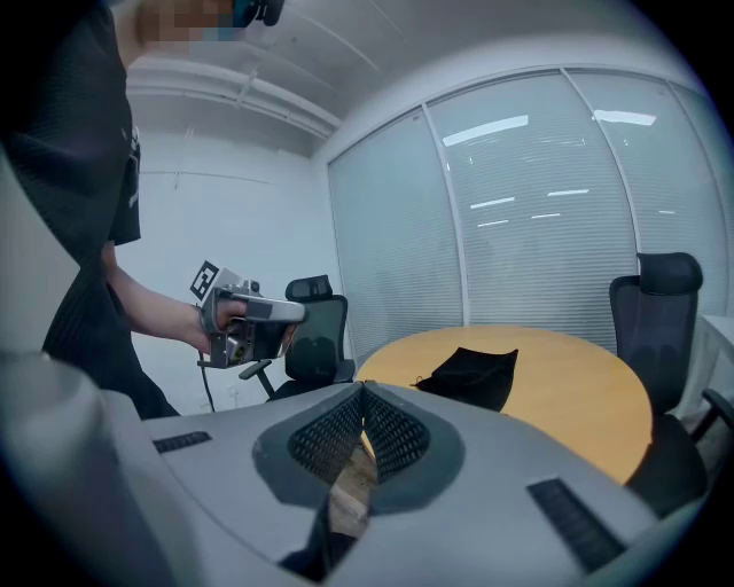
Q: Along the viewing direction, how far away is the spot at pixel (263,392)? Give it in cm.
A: 118.3 cm
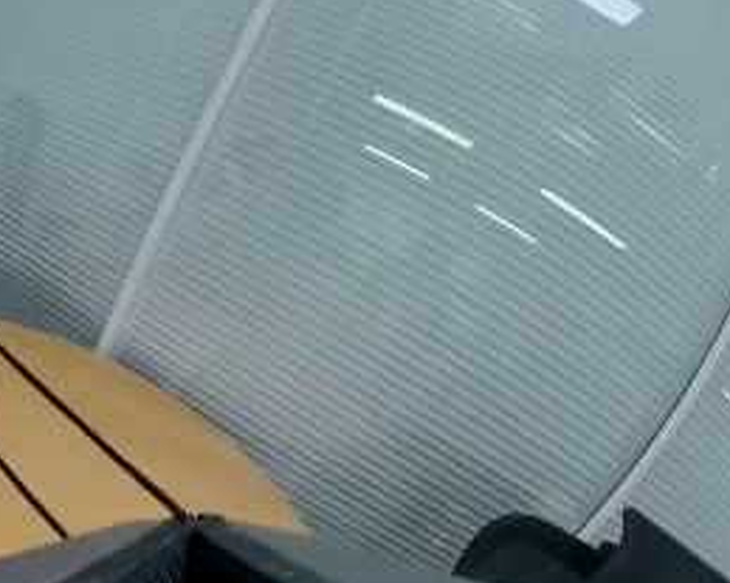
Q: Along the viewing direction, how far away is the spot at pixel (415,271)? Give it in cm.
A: 78.8 cm
